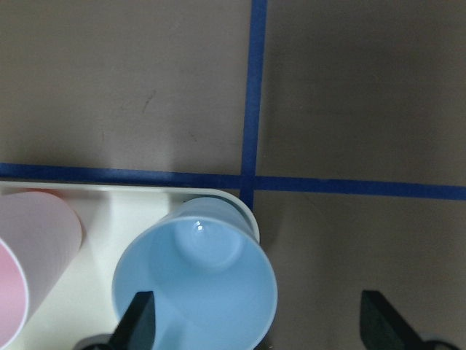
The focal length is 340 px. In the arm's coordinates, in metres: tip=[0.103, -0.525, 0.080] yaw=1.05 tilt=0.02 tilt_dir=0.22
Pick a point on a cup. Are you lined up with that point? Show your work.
Cup: pixel (196, 291)
Where the gripper would land: (260, 293)
Error right in the image: about -0.038 m
Error up in the image: about -0.023 m
Image right, in the arm's axes = (cos(yaw), sin(yaw)) = (cos(1.05), sin(1.05)) = (0.498, 0.867)
Image up, in the arm's axes = (-sin(yaw), cos(yaw)) = (-0.867, 0.498)
Move = error right * image right + error up * image up = -0.038 * (0.498, 0.867) + (-0.023) * (-0.867, 0.498) = (0.001, -0.044) m
New position = tip + move = (0.103, -0.525) + (0.001, -0.044) = (0.104, -0.569) m
Length of the move = sqrt(0.001^2 + (-0.044)^2) = 0.044 m
Lined up (within 0.02 m)? 0.044 >= 0.02, so no
